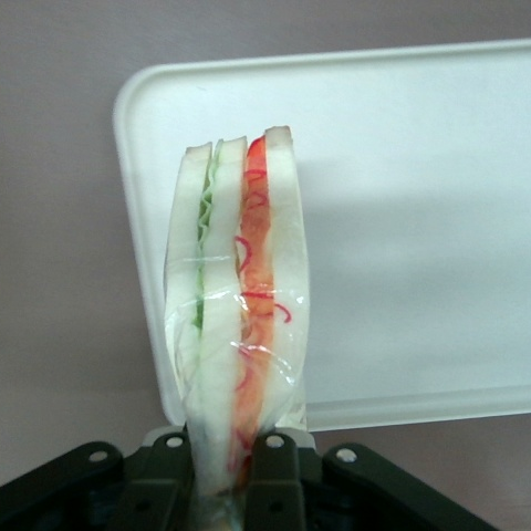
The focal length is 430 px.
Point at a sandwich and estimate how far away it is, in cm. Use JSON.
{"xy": [238, 320], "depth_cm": 13.2}
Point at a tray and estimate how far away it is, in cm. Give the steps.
Pixel: (443, 221)
Opposite edges: (364, 51), (391, 423)
Size in pixels = sqrt((391 - 364)**2 + (423 - 51)**2) = 373 px
True size ~ 27.3 cm
Distance = focal length * true size / size in pixels = 430 * 27.3 / 373 = 31.5 cm
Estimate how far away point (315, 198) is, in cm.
28.8
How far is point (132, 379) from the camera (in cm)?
32.7
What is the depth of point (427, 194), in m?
0.289
